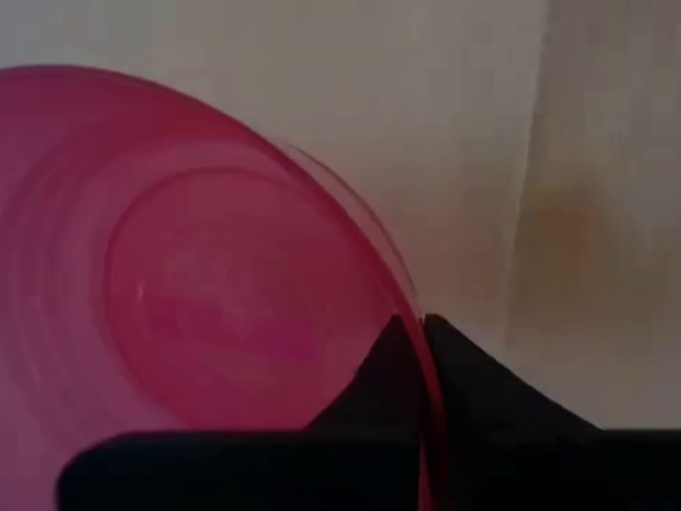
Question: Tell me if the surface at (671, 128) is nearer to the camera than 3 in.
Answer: Nope

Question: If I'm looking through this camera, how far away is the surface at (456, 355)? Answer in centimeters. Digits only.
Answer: 8.2

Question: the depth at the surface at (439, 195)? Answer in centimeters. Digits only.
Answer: 15.0

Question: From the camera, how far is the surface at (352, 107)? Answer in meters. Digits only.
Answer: 0.154

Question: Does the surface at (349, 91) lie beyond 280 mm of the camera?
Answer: Nope

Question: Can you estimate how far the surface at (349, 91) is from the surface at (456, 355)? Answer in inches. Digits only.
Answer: 4.1

